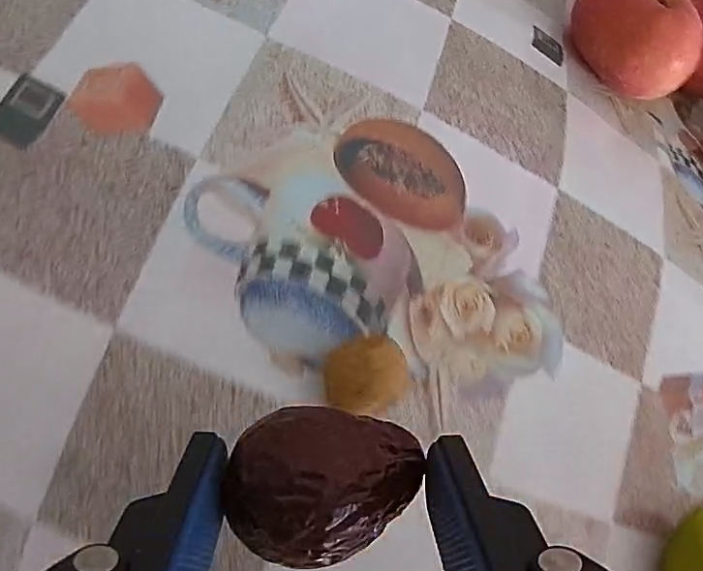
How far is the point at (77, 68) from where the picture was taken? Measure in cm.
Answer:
17.7
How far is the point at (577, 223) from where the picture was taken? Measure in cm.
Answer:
23.8
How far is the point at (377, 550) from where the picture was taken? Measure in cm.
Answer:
17.2
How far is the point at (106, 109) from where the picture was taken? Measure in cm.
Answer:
17.7
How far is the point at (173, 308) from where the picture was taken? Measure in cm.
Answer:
17.0
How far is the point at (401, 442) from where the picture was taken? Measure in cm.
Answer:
11.8
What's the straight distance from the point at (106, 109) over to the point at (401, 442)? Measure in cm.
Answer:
14.0
